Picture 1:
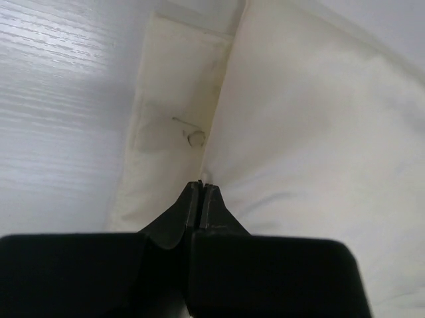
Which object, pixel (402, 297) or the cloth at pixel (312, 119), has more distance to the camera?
Pixel (402, 297)

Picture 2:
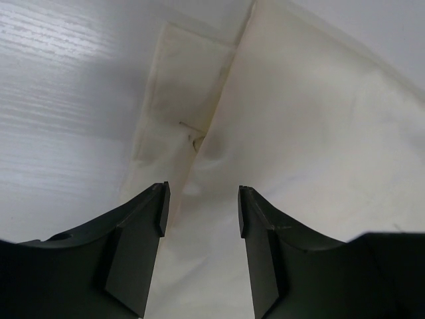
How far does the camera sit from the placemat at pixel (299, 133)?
Approximately 18.8 cm

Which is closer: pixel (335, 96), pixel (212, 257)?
Pixel (335, 96)

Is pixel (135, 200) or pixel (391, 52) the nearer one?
Pixel (135, 200)

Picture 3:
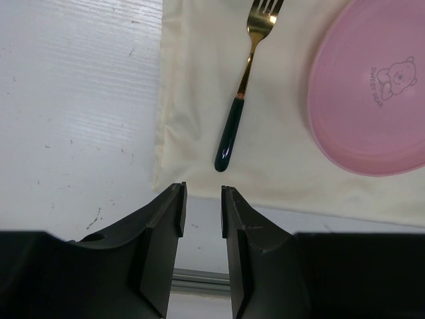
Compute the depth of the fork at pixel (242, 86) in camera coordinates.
Approximately 25.0 cm

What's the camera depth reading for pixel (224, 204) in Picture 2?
Approximately 19.8 cm

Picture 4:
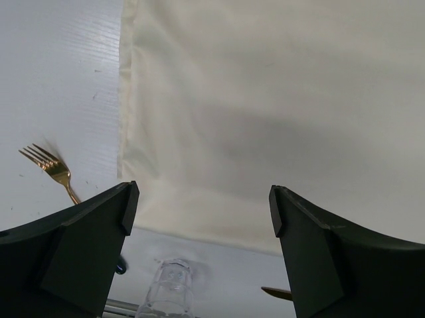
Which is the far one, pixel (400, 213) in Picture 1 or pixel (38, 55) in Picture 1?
Pixel (400, 213) in Picture 1

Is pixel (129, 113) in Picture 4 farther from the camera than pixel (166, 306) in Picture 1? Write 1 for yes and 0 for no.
1

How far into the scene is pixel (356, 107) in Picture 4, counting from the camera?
Approximately 25.9 cm

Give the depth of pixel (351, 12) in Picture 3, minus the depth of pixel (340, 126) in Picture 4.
-4.5 cm

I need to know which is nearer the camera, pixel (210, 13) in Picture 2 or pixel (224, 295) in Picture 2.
Pixel (210, 13) in Picture 2

